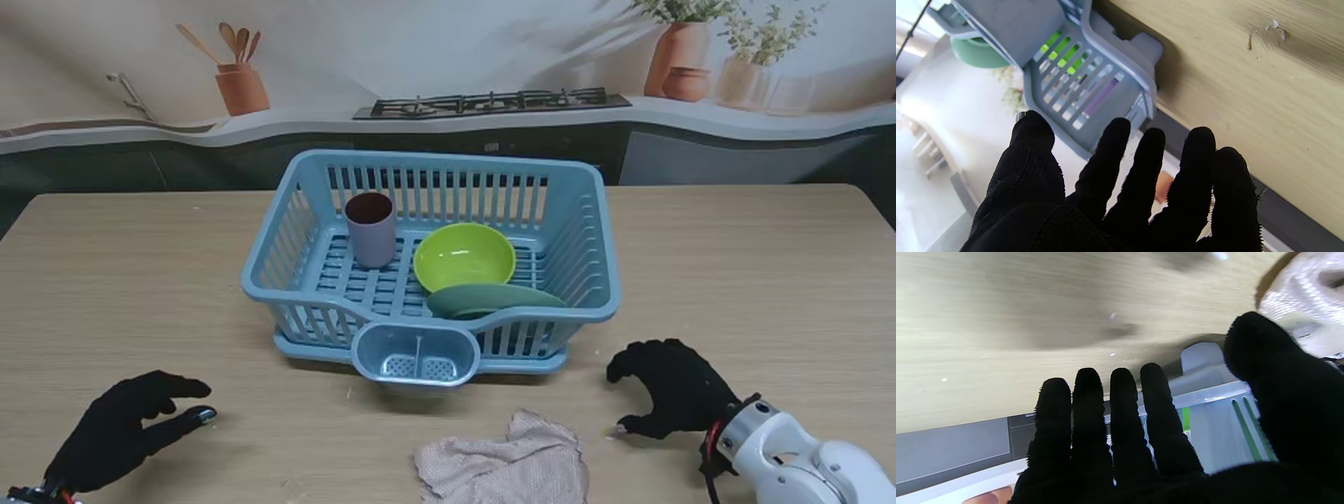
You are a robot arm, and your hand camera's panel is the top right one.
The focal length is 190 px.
From this vantage point, how far off is the rack at (x=1092, y=80)? Use m. Just the number.
=> 0.270
The point at (x=1157, y=76) is how far from the camera? Use m. Just the number.
=> 0.390
Measure the straight-line distance from the point at (x=975, y=204) to the rack at (x=1092, y=80). Use m. Just the number.
=> 0.799
the point at (x=970, y=111) further than 0.6 metres from cam
Yes or no?
=> yes
Quick one: the point at (x=937, y=148) or the point at (x=982, y=67), which is farther out from the camera?
=> point at (x=937, y=148)
Give me the depth of the point at (x=975, y=204). Use m. Just the number.
=> 0.756
